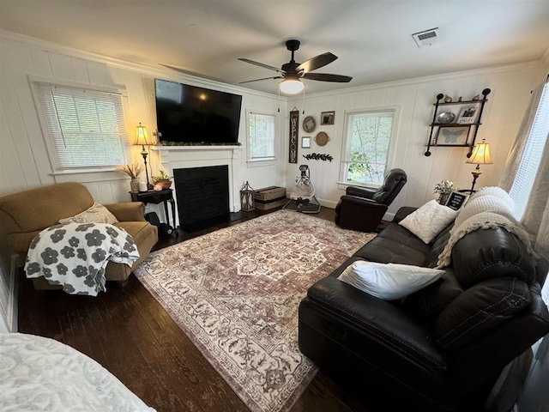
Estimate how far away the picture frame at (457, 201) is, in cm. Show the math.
Edge pixels: (462, 192), (453, 209)
True size ≈ 24.9 cm
Apparent size = √((462 - 453)² + (209 - 192)²) = 19 px
Focal length ≈ 220 px
Distance = focal length × true size / apparent size = 220 × 24.9 / 19 = 288.3 cm
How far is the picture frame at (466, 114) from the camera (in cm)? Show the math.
Edge pixels: (456, 122), (478, 105)
True size ≈ 40.8 cm
Apparent size = √((478 - 456)² + (122 - 105)²) = 28 px
Distance = focal length × true size / apparent size = 220 × 40.8 / 28 = 320.6 cm
